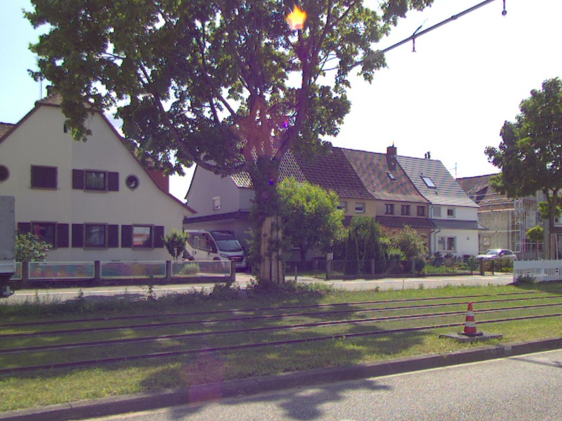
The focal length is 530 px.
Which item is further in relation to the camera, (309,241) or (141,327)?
(309,241)

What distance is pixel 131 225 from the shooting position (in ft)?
95.9

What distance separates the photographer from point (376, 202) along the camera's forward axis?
44.9 m

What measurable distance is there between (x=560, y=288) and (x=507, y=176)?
8.39m

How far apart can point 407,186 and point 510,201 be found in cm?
1134

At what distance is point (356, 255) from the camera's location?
1187 inches

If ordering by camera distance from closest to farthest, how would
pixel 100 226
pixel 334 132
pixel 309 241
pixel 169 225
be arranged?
pixel 334 132 < pixel 100 226 < pixel 169 225 < pixel 309 241

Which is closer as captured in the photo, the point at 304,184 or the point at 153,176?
the point at 153,176

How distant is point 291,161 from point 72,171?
764 inches

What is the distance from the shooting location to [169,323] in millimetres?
10421

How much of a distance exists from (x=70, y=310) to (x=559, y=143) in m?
23.2

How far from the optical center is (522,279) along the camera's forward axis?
23563 millimetres

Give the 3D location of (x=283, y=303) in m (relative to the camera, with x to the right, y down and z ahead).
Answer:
(0.06, 2.40, 14.17)

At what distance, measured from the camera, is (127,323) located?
1031cm

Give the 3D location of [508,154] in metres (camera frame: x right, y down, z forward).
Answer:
(10.99, -2.57, 26.59)

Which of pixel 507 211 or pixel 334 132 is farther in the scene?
pixel 507 211

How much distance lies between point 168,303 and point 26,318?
3.57 metres

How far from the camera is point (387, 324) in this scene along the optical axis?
10.6 meters

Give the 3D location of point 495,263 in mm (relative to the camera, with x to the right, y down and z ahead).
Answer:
(15891, 3840, 40362)

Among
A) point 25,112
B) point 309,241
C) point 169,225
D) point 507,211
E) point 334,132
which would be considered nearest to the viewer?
point 334,132

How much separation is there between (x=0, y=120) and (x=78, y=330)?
79.3 ft

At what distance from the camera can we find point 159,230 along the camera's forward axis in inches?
1172

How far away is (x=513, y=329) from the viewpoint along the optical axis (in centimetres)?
936
